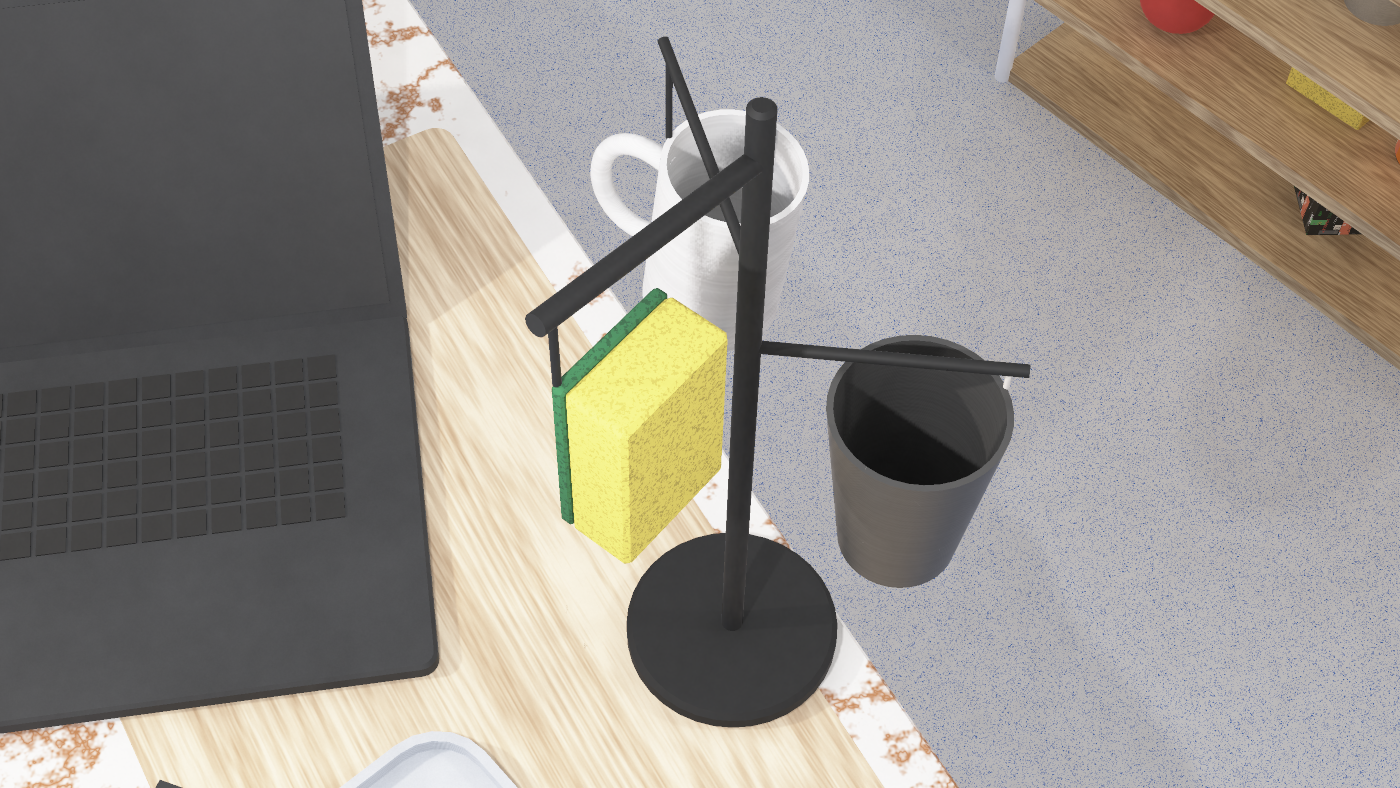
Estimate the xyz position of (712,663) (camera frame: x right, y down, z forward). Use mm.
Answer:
(7, 143, 1040)

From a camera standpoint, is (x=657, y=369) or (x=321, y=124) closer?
(x=657, y=369)

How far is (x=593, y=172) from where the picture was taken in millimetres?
916

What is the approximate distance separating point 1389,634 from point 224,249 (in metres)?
1.213

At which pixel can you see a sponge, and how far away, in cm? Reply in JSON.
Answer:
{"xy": [640, 424], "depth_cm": 70.4}

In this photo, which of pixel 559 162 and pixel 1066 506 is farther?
pixel 559 162

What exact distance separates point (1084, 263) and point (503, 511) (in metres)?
1.139

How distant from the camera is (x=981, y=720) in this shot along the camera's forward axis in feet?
5.902

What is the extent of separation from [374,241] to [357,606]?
22.1cm

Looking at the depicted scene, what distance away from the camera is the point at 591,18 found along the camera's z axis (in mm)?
2293

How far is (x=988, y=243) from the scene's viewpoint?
6.930 ft

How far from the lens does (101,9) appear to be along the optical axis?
1.065m

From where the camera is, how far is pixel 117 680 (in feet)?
3.385

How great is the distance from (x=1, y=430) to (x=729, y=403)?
97.2cm

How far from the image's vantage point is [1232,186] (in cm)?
213.9

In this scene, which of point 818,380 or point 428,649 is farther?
point 818,380

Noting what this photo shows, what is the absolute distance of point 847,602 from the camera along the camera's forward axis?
6.120ft

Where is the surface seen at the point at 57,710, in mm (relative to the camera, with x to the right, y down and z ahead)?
(-334, 164, 1022)
